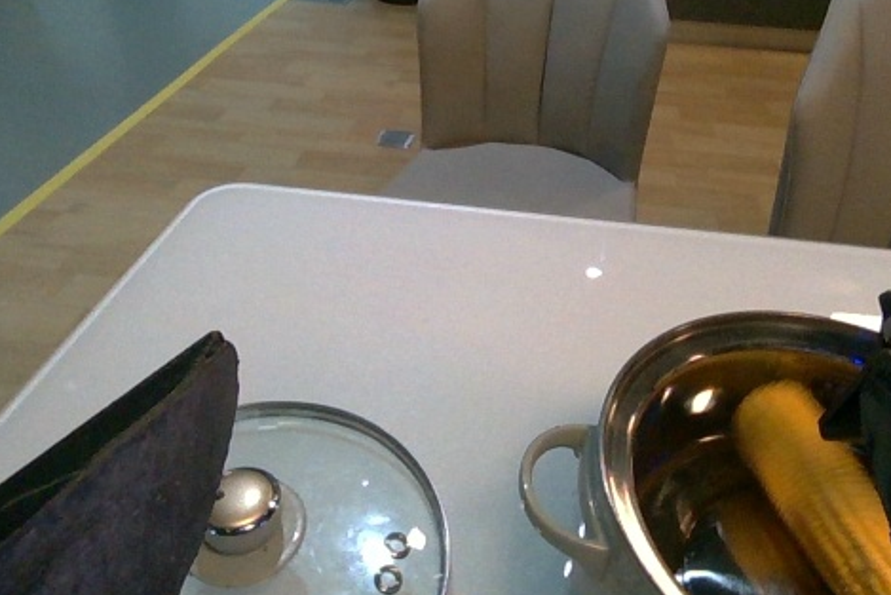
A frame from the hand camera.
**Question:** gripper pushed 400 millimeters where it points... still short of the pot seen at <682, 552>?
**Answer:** Nope

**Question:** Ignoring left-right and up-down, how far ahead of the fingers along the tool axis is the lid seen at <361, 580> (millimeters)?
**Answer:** Close to 199 millimeters.

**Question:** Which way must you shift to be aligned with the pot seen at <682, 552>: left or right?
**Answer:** Pretty sure it's right.

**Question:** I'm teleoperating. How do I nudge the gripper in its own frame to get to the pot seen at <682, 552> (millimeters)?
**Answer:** The gripper should go 105 millimeters right, 301 millimeters down and 187 millimeters forward.

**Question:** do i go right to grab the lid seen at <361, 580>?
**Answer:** Nope

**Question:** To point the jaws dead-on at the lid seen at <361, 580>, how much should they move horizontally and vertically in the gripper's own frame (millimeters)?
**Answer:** The in-plane displacement from the gripper axis to the lid seen at <361, 580> amounts to 76 millimeters left and 343 millimeters down.

